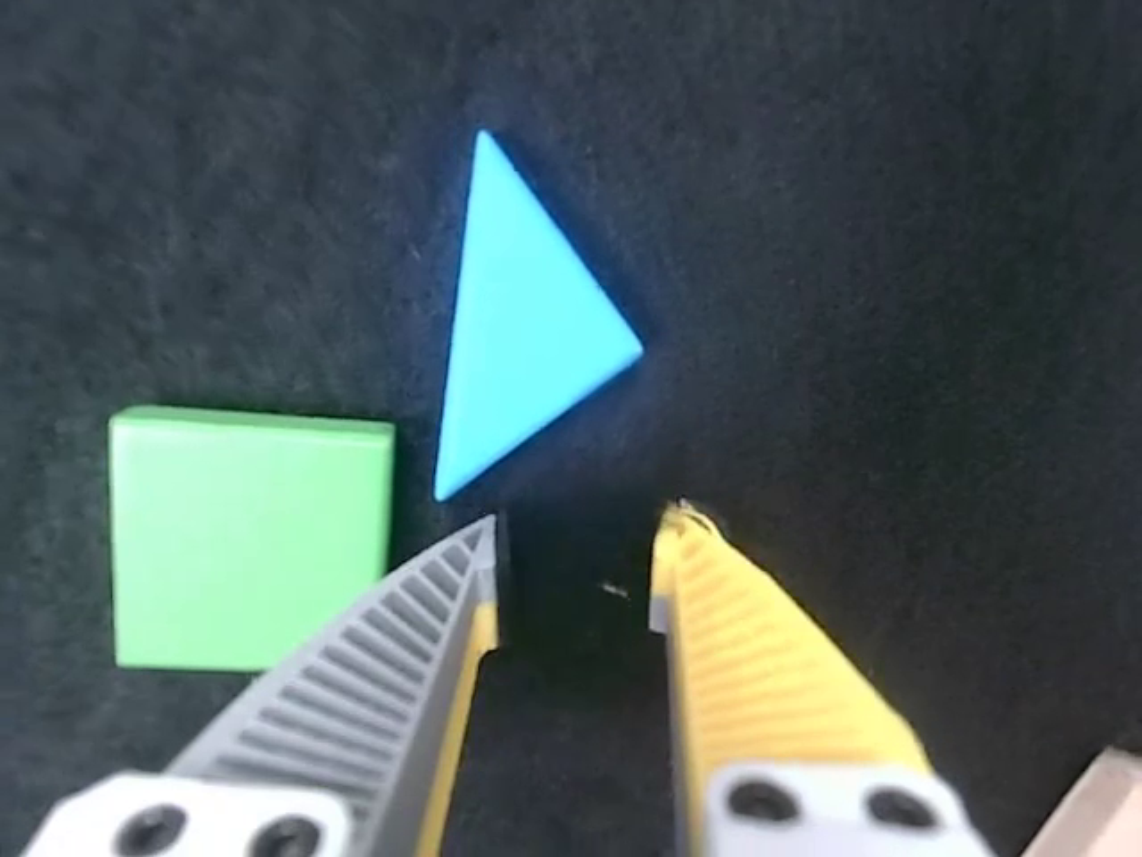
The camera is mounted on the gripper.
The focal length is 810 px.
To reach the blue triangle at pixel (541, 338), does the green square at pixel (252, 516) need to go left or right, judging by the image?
Right
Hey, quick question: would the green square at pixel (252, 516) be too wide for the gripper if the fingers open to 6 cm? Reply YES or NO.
NO
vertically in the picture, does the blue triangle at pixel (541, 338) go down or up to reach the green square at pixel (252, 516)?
Down
